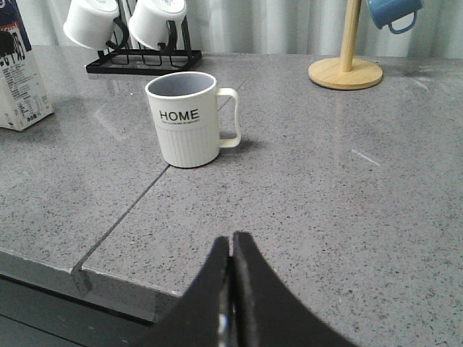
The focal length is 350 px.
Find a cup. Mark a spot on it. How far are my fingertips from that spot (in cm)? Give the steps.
Where the fingertips would meet: pixel (236, 262), depth ≈ 11.7 cm
Cup: pixel (182, 97), depth ≈ 37.1 cm
Ahead = object depth − fingertip depth = 37.1 − 11.7 = 25.4 cm
Right of the fingertips ≈ -5.5 cm
Down from the fingertips ≈ -10.3 cm
Distance = √(ahead² + right² + down²) = √(25.4² + (-5.5)² + (-10.3)²) = 28.0 cm
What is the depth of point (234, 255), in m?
0.10
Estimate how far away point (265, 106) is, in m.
0.57
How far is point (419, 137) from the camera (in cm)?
44.8
